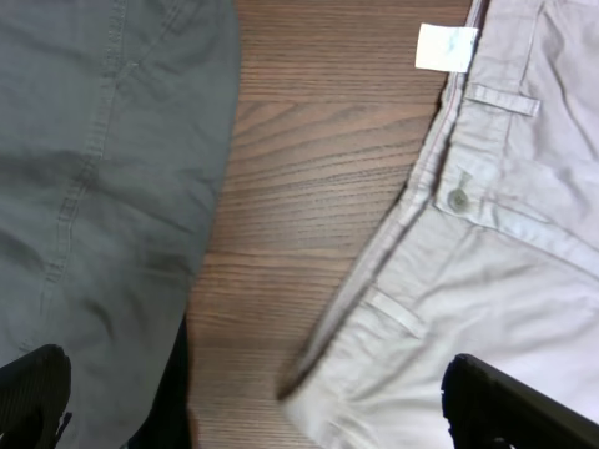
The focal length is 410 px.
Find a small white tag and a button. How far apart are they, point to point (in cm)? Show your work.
Small white tag: at (446, 45), depth ≈ 33.1 cm
Button: at (456, 198), depth ≈ 33.0 cm
Gap in the image plane ≈ 12.7 cm
Depth gap = 33.1 - 33.0 = 0.1 cm
Distance = √(gap in the image plane² + depth gap²) = √(12.7² + 0.1²) = 12.7 cm
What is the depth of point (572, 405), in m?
0.33
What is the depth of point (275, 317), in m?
0.33
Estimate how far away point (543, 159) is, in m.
0.33
